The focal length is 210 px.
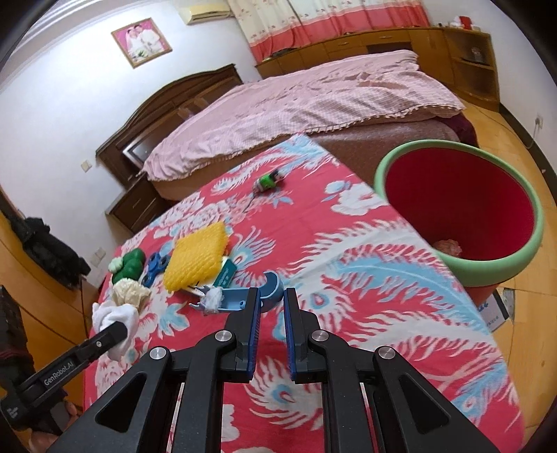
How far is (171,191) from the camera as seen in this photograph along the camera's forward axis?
1410mm

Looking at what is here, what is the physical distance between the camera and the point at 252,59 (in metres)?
2.450

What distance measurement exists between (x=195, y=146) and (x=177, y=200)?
0.562 meters

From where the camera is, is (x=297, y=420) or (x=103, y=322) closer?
(x=297, y=420)

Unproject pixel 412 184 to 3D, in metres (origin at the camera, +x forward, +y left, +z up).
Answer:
(0.285, -0.221, 0.087)

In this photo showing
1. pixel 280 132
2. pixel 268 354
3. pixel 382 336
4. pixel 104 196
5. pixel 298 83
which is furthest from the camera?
pixel 104 196

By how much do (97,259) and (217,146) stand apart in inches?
61.26

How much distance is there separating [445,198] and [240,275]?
366 mm

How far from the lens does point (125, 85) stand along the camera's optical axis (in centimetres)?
132.3

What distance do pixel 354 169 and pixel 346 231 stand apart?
0.490 meters

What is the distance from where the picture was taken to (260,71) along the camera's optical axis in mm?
2596

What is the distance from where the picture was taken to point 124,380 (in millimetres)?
47

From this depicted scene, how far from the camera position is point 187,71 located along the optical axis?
70.44 inches

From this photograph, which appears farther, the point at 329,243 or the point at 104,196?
the point at 104,196

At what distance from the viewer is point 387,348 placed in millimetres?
64

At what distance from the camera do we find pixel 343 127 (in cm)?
55.2

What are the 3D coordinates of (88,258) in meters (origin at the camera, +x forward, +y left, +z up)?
(1.385, 1.651, -0.173)

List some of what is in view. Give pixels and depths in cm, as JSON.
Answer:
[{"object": "sock", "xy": [117, 319], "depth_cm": 15.9}, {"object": "small green toy", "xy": [268, 181], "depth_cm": 29.2}]
